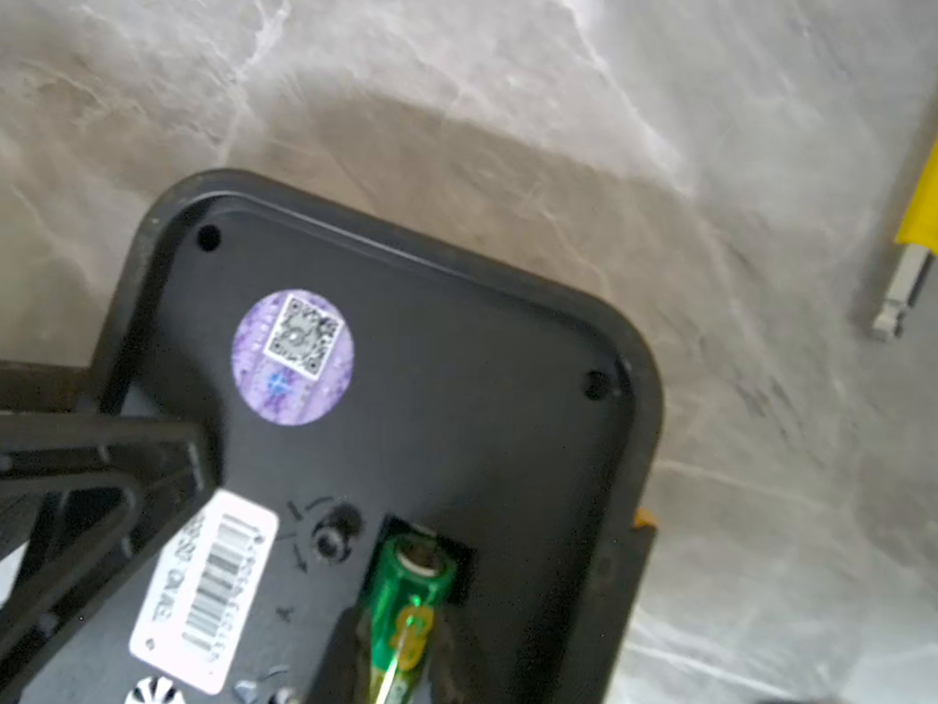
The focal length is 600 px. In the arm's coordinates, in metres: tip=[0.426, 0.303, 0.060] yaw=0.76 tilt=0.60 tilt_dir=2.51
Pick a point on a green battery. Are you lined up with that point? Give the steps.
Green battery: pixel (410, 579)
Spot straight below the gripper: (404, 624)
Error right in the image: about 0.001 m
Error up in the image: about 0.007 m
Image right, in the arm's axes = (cos(yaw), sin(yaw)) = (cos(0.76), sin(0.76)) = (0.725, 0.689)
Image up, in the arm's axes = (-sin(yaw), cos(yaw)) = (-0.689, 0.725)
Move = error right * image right + error up * image up = 0.001 * (0.725, 0.689) + 0.007 * (-0.689, 0.725) = (-0.004, 0.006) m
Target = tip + move = (0.426, 0.303) + (-0.004, 0.006) = (0.422, 0.309) m
Length of the move = sqrt((-0.004)^2 + 0.006^2) = 0.007 m
Lined up (within 0.02 m)? 0.007 < 0.02, so yes
